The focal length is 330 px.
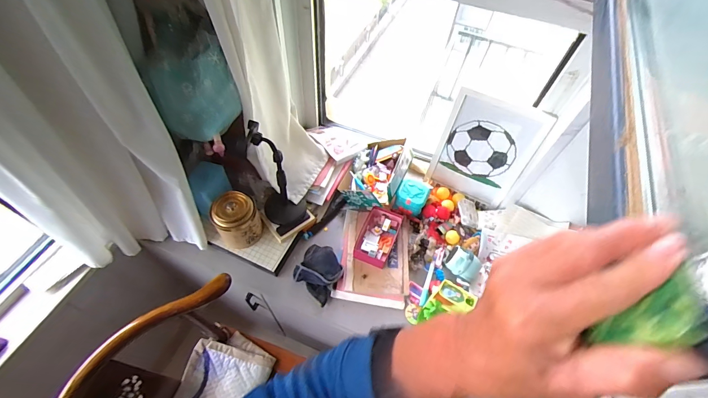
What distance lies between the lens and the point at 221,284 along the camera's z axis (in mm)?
747

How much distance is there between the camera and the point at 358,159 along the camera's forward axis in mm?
994

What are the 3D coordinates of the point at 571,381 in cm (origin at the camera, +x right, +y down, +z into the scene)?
(11.9, 10.1, 18.0)

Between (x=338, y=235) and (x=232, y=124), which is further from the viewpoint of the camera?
(x=338, y=235)

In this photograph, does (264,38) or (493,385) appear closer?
(493,385)

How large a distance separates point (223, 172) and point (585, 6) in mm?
802

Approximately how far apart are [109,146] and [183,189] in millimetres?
157

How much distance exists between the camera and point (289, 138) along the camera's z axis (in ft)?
3.008

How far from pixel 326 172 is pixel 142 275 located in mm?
588

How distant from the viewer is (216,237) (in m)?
0.850

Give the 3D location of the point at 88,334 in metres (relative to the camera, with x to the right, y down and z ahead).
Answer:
(-0.713, 0.364, 0.879)

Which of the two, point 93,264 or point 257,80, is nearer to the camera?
point 257,80

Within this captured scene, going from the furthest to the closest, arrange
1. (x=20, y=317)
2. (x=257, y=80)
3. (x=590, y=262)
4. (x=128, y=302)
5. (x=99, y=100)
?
(x=128, y=302) > (x=20, y=317) > (x=257, y=80) > (x=99, y=100) > (x=590, y=262)

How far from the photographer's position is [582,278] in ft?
0.596

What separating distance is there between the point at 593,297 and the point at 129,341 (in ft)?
2.712

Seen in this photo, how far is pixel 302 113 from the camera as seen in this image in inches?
40.93

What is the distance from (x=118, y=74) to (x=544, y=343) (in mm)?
681

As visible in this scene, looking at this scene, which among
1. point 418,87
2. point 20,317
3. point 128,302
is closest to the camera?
point 20,317

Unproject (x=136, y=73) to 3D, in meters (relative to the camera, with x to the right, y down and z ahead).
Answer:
(-0.400, -0.232, 0.600)

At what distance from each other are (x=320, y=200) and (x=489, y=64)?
1622mm

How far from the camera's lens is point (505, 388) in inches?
8.06

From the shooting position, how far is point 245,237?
0.799 metres

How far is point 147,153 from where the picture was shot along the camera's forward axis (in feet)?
2.048
